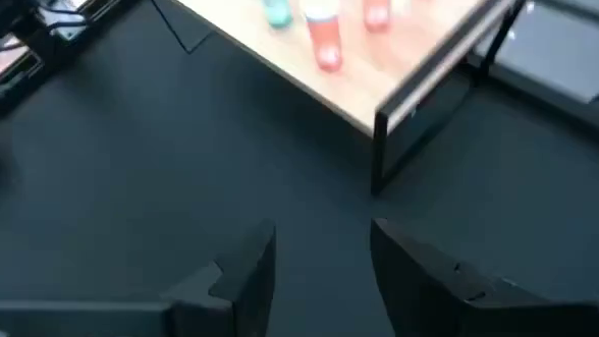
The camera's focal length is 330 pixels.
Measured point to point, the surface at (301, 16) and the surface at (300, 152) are one hundred sixty-seven millimetres apart.
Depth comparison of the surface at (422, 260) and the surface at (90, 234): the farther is the surface at (90, 234).
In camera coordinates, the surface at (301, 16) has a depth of three hundred twenty millimetres.
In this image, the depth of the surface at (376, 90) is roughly two hundred sixty-six millimetres.
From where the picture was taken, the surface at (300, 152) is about four hundred thirty millimetres away.
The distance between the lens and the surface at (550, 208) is three hundred forty-one millimetres.
